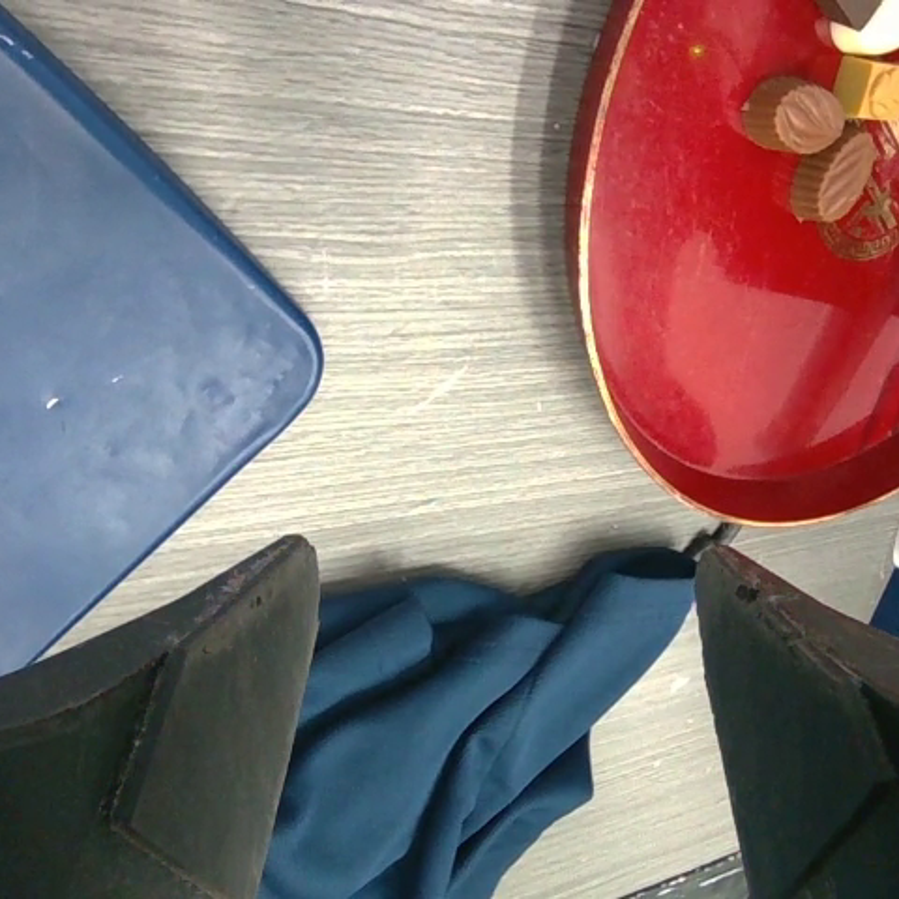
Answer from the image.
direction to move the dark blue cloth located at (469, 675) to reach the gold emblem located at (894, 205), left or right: right
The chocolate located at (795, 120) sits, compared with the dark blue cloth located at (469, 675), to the right in the photo.
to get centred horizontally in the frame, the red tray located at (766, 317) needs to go left.
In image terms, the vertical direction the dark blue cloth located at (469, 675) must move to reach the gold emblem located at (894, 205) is up.
